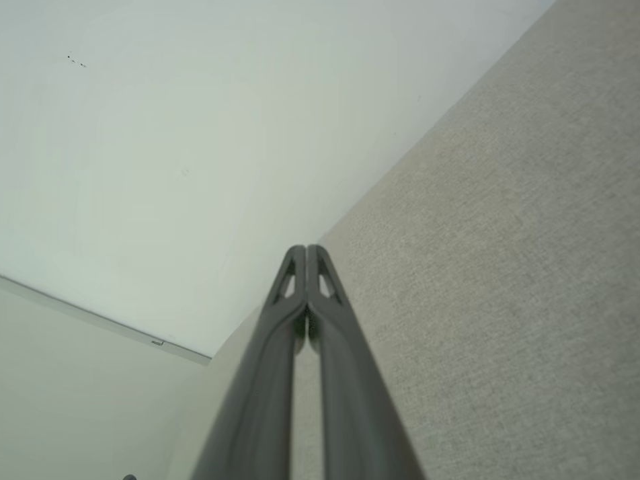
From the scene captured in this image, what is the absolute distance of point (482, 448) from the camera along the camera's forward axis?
0.584 feet

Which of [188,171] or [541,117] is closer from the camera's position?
[541,117]

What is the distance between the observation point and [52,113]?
23.94 inches

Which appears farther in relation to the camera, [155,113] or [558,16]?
[155,113]

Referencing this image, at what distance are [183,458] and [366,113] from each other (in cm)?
69.2

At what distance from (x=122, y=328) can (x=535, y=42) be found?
4.152 feet

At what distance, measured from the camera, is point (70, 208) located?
75.3cm

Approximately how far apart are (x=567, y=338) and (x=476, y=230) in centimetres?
9.9

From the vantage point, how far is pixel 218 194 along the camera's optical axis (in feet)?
2.299

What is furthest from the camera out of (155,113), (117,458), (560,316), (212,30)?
(117,458)

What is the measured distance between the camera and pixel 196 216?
2.426 ft

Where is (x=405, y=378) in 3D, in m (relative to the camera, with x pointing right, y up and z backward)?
(0.060, -0.098, -0.237)

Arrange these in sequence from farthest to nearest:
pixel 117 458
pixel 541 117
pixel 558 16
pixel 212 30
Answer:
1. pixel 117 458
2. pixel 212 30
3. pixel 558 16
4. pixel 541 117

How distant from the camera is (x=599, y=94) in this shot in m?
0.220

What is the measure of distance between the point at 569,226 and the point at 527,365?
0.084 m

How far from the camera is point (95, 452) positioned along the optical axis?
2.809 feet

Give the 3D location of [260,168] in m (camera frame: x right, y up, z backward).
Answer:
(-0.120, 0.146, -0.656)

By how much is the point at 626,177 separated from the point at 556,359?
0.349 ft

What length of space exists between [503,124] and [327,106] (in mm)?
350

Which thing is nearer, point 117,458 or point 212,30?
point 212,30

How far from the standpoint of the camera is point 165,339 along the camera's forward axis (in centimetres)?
107.4

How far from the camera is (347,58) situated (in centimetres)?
52.7

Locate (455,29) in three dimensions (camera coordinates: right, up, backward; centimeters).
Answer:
(20.6, 32.0, -49.6)
